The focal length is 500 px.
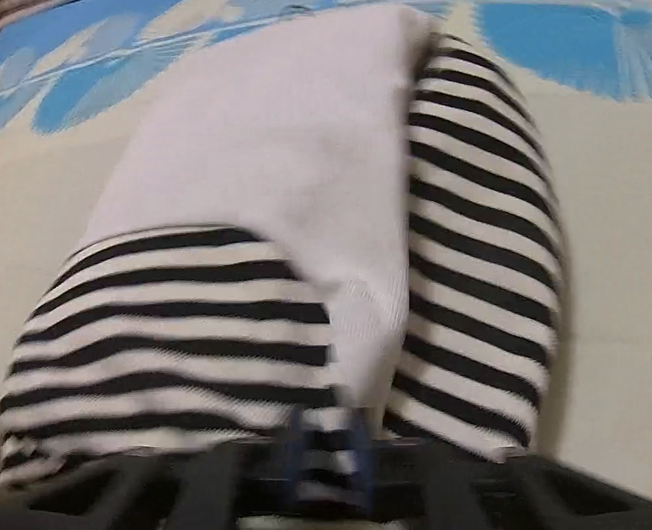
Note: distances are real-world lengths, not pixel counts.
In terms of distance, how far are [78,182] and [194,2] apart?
0.356 metres

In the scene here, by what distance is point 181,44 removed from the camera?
550 millimetres

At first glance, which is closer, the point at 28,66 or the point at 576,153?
the point at 576,153

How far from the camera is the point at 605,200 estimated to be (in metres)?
0.254

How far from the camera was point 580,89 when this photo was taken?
310 millimetres

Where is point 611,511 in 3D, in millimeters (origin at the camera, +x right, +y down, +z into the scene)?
(46, 39, 63)

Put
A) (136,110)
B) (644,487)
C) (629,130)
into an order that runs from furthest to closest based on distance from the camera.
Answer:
(136,110)
(629,130)
(644,487)

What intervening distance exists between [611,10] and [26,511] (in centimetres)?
50.5

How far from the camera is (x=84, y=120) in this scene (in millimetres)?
519

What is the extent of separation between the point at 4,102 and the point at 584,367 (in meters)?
0.908

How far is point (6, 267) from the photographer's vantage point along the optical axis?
0.407 metres

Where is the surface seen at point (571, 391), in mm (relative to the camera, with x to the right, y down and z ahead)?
(112, 56, 202)

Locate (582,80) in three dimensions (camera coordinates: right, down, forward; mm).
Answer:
(187, -139, 315)

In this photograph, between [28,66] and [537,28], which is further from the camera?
[28,66]

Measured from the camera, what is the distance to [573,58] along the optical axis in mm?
331

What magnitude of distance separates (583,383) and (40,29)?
118.1 centimetres

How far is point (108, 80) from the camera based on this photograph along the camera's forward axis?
1.850ft

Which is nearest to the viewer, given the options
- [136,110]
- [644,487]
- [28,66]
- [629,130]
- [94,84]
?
[644,487]

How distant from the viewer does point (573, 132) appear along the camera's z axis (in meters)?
0.289

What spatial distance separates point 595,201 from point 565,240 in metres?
0.035

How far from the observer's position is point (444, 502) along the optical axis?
6.9 cm

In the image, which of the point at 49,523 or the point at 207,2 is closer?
the point at 49,523

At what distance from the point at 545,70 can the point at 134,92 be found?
424mm
